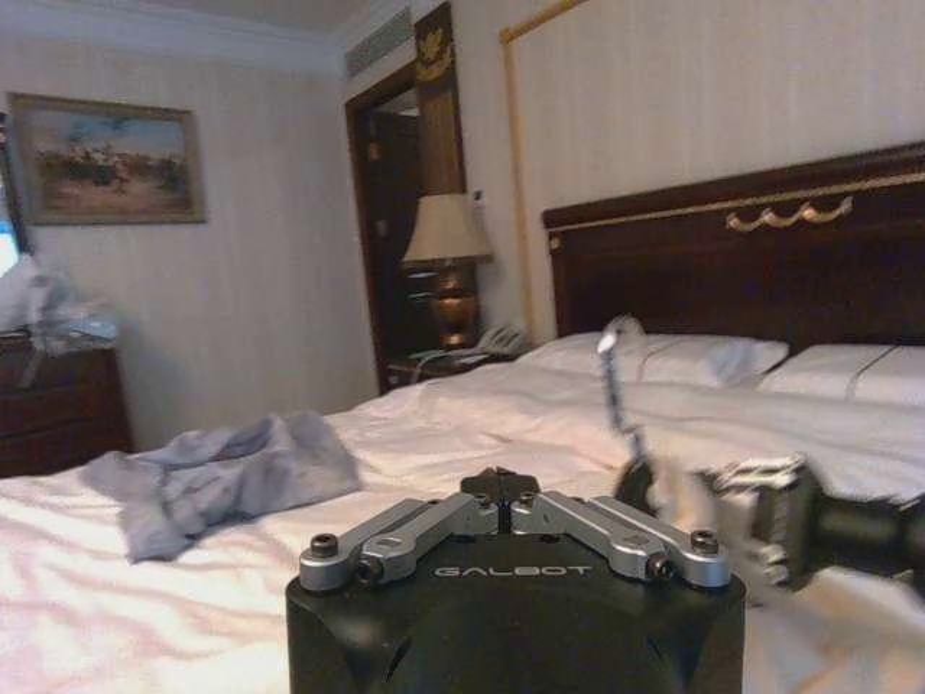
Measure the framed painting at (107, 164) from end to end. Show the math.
Real span ≈ 61.7 cm
Endpoints: (107, 103), (107, 223)
Span in pixels = 223 − 103 = 120 px
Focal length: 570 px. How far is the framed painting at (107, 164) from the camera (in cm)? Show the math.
Depth = focal length × real span ÷ span in pixels = 570 × 61.7 ÷ 120 = 293.1 cm
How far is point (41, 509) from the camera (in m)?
1.081
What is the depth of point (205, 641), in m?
0.617
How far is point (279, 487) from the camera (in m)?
1.010
